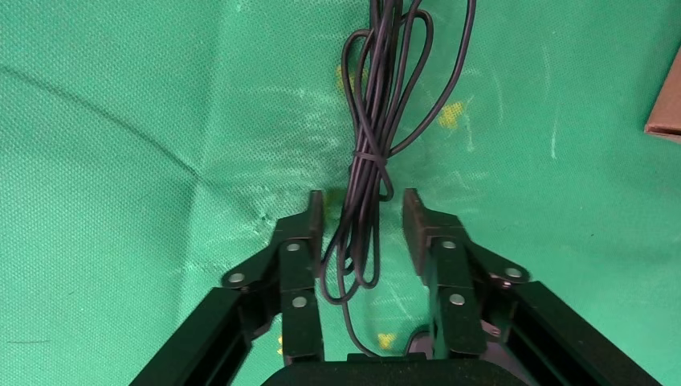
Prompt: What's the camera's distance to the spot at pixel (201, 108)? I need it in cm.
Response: 14.1 cm

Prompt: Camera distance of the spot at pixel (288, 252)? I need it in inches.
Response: 4.6 in

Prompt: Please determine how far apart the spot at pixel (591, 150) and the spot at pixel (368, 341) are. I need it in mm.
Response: 176 mm

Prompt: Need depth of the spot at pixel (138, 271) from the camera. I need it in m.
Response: 0.154 m

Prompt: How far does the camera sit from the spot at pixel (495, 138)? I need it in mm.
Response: 187 mm

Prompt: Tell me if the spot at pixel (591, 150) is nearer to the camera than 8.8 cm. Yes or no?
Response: no

